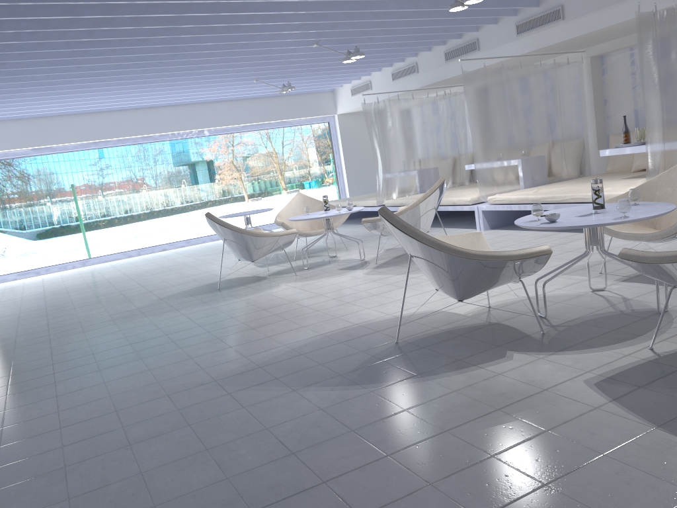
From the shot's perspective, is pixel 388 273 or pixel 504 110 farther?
pixel 504 110

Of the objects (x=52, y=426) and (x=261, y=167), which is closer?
(x=52, y=426)

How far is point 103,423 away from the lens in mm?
2723

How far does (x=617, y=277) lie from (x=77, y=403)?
3.39m

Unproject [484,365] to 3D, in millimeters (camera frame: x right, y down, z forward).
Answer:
(675, 516, 2714)

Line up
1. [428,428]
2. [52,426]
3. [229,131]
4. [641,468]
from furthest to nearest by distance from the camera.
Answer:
[229,131], [52,426], [428,428], [641,468]

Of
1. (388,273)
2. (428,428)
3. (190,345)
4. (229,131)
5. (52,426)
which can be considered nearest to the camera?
(428,428)

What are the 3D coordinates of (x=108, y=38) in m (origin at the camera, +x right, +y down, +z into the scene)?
(-2.10, -1.97, 5.35)

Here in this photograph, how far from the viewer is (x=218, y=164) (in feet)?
40.4

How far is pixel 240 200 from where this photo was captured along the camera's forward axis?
495 inches

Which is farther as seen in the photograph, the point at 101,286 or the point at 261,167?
the point at 261,167

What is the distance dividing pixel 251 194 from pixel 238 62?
5493mm

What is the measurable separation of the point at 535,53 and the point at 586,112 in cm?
108

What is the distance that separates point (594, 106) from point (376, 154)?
9.92 feet

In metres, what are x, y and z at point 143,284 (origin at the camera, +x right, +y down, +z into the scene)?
(-2.27, 0.35, 6.82)

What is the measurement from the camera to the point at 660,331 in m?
2.81

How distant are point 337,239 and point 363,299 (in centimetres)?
393

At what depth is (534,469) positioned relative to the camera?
1.81 metres

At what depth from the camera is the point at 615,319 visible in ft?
10.1

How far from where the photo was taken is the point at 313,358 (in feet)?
10.5

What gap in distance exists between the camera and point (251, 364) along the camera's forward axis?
3246mm

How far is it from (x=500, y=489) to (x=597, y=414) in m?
0.59

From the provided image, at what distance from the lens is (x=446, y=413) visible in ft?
7.49
